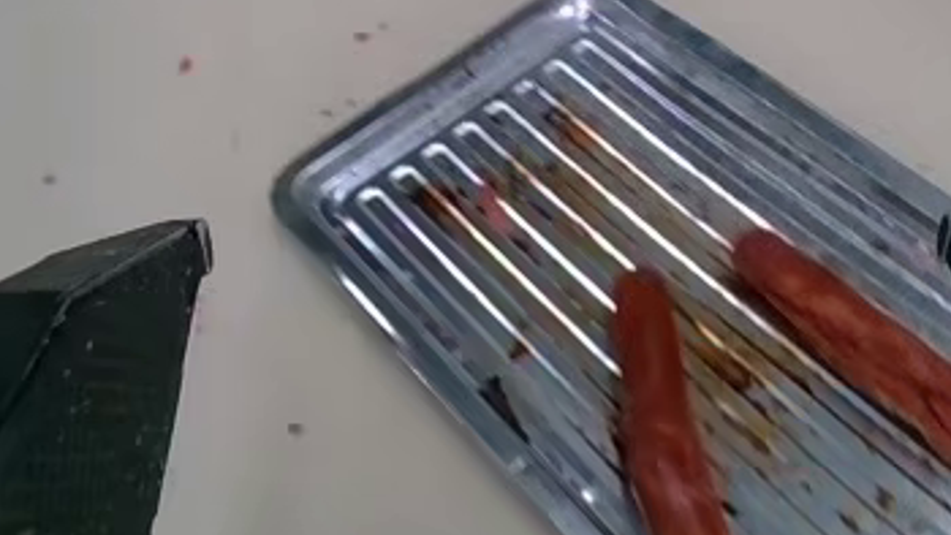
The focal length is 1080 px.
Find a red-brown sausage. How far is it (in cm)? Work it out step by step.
Position in the image: (667, 463)
Opposite edges: (624, 465), (701, 446)
Apparent size = √((701 - 624)² + (465 - 446)²) = 79 px
Real size ≈ 1.9 cm
Depth = focal length · real size / apparent size = 1080 · 1.9 / 79 = 26.0 cm
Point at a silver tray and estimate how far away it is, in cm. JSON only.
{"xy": [593, 142], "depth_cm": 32.7}
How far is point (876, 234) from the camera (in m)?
0.295
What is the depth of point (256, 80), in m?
0.362
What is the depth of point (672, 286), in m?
0.294
